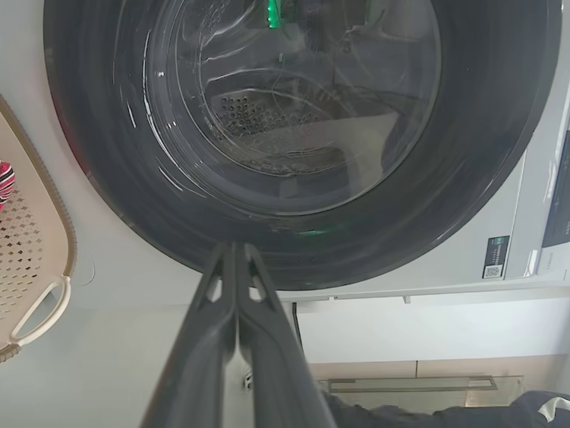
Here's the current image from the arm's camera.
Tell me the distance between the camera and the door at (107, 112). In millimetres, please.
The door at (107, 112) sits about 319 millimetres away.
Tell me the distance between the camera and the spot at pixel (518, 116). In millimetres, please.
The spot at pixel (518, 116) sits about 328 millimetres away.
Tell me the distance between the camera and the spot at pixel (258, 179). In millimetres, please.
The spot at pixel (258, 179) sits about 412 millimetres away.
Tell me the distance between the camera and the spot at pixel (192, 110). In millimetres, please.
The spot at pixel (192, 110) sits about 366 millimetres away.
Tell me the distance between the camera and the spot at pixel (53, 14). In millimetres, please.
The spot at pixel (53, 14) sits about 278 millimetres away.
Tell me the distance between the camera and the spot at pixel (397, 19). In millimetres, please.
The spot at pixel (397, 19) sits about 329 millimetres away.
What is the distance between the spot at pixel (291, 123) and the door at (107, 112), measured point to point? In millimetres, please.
179 millimetres
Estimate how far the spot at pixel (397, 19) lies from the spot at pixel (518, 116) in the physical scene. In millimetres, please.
They're about 128 millimetres apart.
